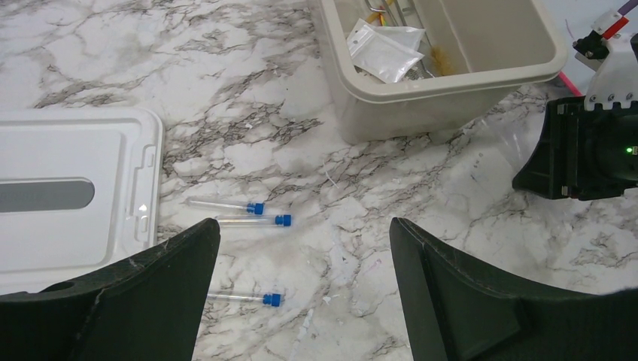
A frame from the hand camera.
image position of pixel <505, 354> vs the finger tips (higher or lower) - Lower.
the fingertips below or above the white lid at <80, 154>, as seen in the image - Below.
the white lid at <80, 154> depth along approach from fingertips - 17.4 cm.
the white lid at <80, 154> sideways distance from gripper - Left 25.6 cm.
